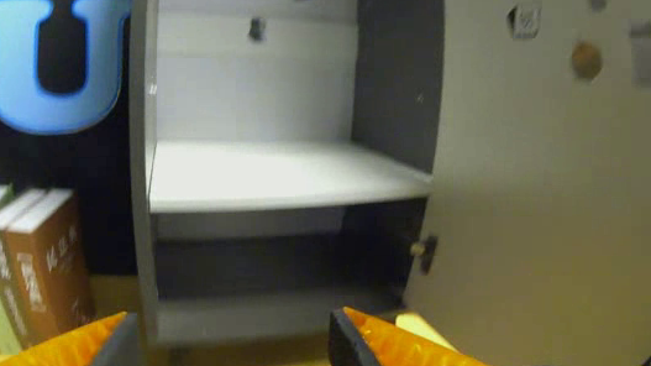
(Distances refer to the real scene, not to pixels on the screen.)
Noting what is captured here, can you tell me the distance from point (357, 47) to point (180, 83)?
351 millimetres

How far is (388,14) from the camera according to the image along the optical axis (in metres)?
0.60

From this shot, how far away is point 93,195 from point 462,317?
0.73m

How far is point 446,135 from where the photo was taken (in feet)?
1.55

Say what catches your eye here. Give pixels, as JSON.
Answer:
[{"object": "cabinet door", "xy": [582, 66]}]

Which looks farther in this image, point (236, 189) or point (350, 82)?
point (350, 82)

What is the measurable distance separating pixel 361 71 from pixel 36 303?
68.2 centimetres

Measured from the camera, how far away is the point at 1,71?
1.763 feet

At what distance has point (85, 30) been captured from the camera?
2.008 feet

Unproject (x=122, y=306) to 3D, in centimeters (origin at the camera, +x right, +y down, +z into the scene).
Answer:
(-33.7, 25.8, 59.8)

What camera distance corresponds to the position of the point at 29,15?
532 millimetres

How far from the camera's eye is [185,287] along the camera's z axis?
504mm

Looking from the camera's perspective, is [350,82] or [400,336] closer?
[400,336]

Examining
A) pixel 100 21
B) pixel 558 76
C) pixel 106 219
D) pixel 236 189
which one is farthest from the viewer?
pixel 106 219

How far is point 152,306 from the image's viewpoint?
1.282 feet

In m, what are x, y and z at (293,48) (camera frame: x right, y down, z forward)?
(-0.052, -0.275, 0.678)

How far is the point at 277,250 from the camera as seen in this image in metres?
0.66

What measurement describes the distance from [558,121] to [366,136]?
16.87 inches
